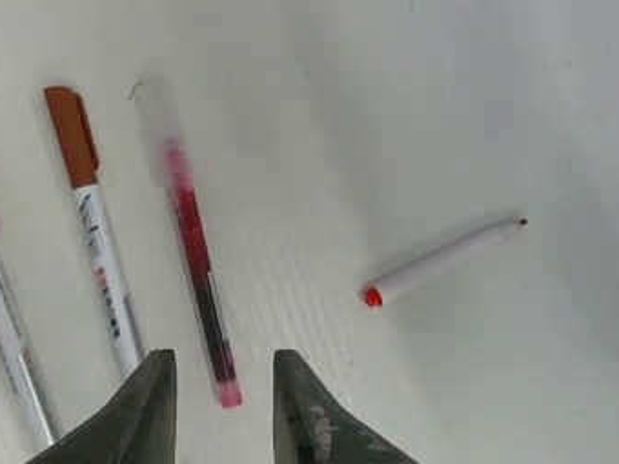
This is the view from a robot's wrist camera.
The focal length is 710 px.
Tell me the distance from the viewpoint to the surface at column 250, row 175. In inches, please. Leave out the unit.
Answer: 12.2
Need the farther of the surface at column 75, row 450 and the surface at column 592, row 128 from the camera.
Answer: surface at column 592, row 128
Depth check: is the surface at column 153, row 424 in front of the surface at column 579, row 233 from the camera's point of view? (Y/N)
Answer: Y
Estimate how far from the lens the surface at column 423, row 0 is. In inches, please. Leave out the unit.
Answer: 13.4
